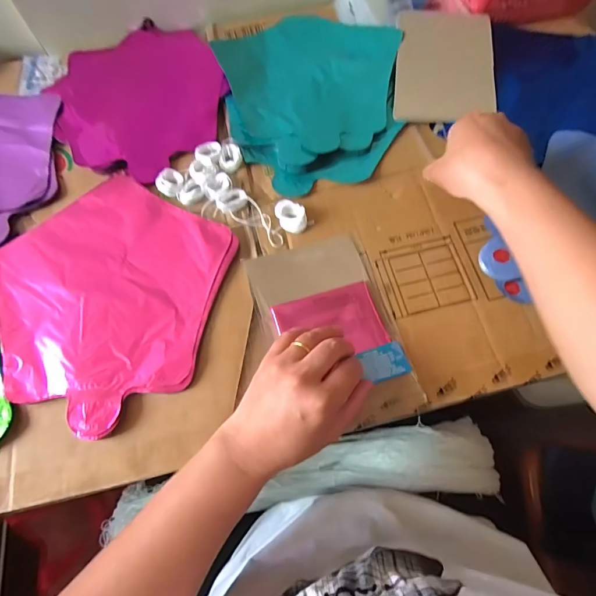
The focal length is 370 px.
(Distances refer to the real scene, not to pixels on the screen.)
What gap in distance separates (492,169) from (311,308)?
7.43 inches

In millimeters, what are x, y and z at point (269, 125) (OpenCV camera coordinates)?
(-34, -206, 441)

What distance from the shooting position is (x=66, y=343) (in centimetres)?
34.5

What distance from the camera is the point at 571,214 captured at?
0.867ft

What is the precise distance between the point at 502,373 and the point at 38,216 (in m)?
0.510

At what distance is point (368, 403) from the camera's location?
32.9cm

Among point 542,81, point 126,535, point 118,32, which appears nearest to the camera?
point 126,535

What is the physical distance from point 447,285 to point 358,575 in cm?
25.5

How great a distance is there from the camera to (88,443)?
31.8 cm

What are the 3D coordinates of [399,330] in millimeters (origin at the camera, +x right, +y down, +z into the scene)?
(96, 31, 350)

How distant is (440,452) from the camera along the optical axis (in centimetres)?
47.3

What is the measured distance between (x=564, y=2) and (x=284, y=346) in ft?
2.056

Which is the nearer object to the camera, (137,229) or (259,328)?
(259,328)

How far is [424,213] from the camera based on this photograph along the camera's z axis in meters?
0.396

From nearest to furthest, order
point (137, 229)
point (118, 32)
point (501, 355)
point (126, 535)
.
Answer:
point (126, 535) < point (501, 355) < point (137, 229) < point (118, 32)

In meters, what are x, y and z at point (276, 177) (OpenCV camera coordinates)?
(-0.024, -0.135, 0.416)

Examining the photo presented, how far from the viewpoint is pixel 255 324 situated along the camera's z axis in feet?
1.165

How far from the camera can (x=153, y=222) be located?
1.299ft

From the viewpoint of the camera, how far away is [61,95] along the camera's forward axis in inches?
19.30

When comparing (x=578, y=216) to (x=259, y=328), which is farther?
(x=259, y=328)

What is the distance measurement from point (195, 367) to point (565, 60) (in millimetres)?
578

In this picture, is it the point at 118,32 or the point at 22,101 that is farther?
the point at 118,32

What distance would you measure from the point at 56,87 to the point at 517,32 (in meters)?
0.635
